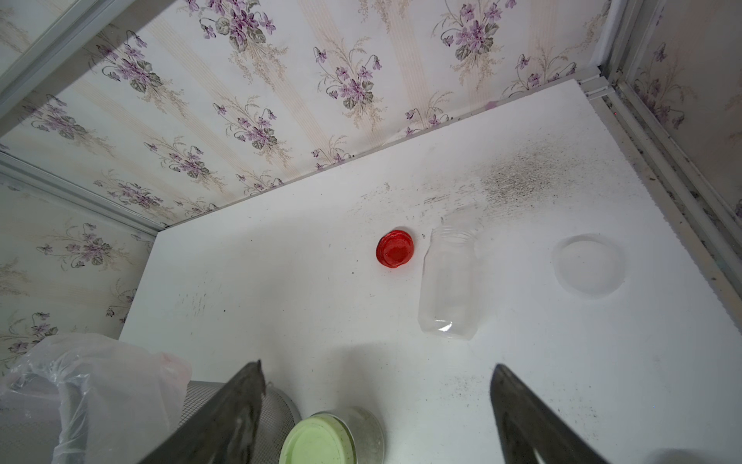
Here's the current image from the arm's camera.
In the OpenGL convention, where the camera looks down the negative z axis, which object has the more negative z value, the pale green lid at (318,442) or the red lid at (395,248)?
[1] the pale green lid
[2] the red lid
[2] the red lid
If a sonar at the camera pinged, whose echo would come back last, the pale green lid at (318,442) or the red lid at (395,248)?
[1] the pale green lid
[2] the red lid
[2] the red lid
